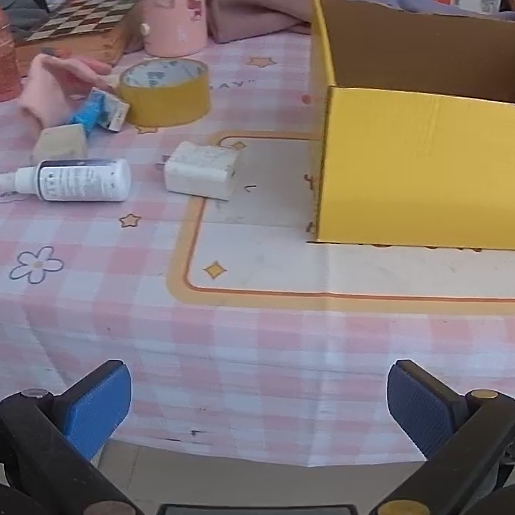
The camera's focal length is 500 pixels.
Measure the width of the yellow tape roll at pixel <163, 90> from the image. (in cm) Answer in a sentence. Side to side, the width of the yellow tape roll at pixel <163, 90> is about 8.9 centimetres.
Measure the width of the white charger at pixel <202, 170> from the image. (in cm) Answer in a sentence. Side to side, the width of the white charger at pixel <202, 170> is about 5.5 centimetres.
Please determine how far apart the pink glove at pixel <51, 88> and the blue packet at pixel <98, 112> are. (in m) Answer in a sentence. Measured in 3D, the distance from the pink glove at pixel <51, 88> to the blue packet at pixel <98, 112> is 0.055 metres.
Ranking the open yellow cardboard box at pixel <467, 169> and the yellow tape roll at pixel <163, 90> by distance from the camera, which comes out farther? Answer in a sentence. Of the open yellow cardboard box at pixel <467, 169> and the yellow tape roll at pixel <163, 90>, the one farther from the camera is the yellow tape roll.
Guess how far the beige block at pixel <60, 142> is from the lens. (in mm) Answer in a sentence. The beige block at pixel <60, 142> appears at a camera distance of 402 millimetres.
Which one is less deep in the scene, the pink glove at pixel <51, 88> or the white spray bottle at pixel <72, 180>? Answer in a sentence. Depth-wise, of the pink glove at pixel <51, 88> and the white spray bottle at pixel <72, 180>, the nearer is the white spray bottle.
